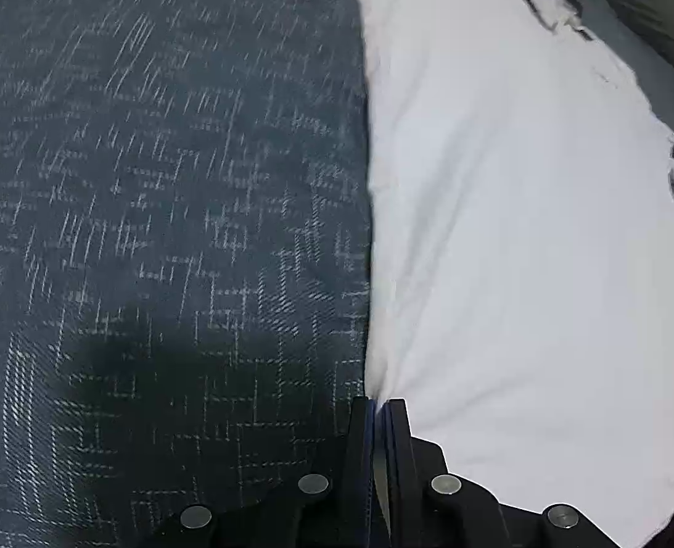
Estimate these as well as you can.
Measured point to point, the surface at (412, 531) and the surface at (217, 69) are seventeen centimetres apart.
Of the surface at (339, 487) and the surface at (645, 41), the one sitting further away is the surface at (645, 41).
The segment joining the surface at (491, 417) and the surface at (645, 41) has a length of one hundred thirty centimetres.
The segment joining the surface at (584, 390) and the surface at (339, 487) has a length of seventeen centimetres.
The camera sees the surface at (412, 531) at a depth of six centimetres.
The distance between the lens and the surface at (217, 69) is fourteen centimetres.
The image puts the surface at (253, 178) at a depth of thirteen centimetres.
